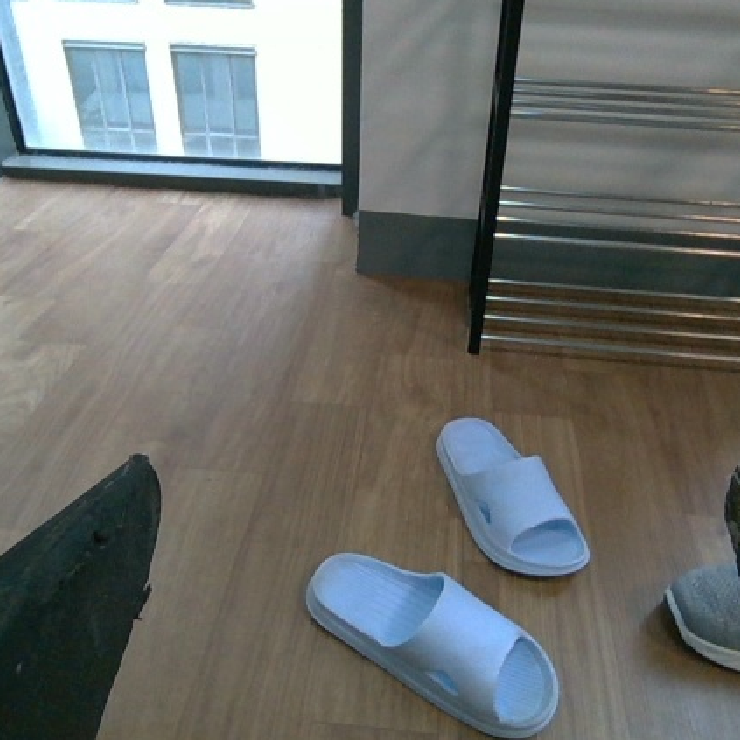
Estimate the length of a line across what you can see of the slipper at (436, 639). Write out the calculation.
Actual size ≈ 9.0 cm
Edge pixels: (406, 683), (469, 593)
Size in the image = √((469 - 406)² + (683 - 593)²) = 110 px
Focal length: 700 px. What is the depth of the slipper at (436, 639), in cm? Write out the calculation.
Distance = focal length × actual size / size in the image = 700 × 9.0 / 110 = 57.3 cm
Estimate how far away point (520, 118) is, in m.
0.887
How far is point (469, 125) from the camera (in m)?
0.961
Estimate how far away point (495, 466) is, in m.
0.745
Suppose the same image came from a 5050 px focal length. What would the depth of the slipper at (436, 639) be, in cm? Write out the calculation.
Distance = focal length × actual size / size in the image = 5050 × 9.0 / 110 = 413.2 cm
